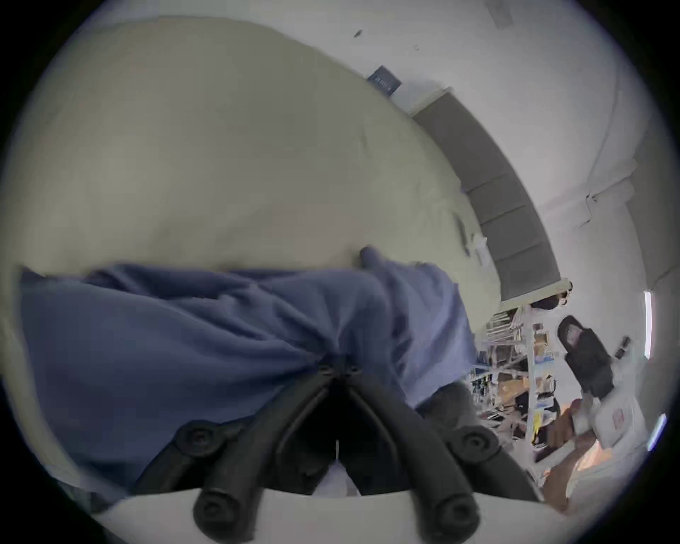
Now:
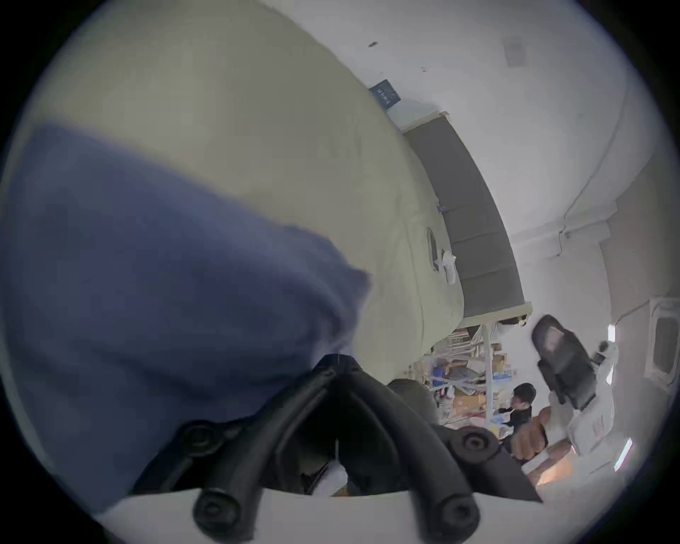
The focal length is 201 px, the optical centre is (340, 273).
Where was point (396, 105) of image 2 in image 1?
[398, 90]
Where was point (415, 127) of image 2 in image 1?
[423, 109]
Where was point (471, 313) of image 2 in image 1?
[509, 296]
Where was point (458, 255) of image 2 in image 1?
[489, 236]
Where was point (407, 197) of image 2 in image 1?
[426, 183]
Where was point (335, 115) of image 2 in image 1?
[333, 114]
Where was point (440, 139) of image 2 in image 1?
[450, 117]
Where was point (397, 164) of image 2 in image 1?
[410, 151]
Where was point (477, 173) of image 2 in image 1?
[494, 146]
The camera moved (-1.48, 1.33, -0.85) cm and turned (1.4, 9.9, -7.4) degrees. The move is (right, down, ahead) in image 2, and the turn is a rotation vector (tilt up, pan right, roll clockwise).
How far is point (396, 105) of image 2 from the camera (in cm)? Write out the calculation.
Match in image 1: (398, 90)
Lens distortion: too large to triangulate
Depth by eye ≈ 88.6 cm
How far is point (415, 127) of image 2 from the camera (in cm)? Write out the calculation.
Match in image 1: (423, 109)
Lens distortion: too large to triangulate
Depth by eye ≈ 96.0 cm
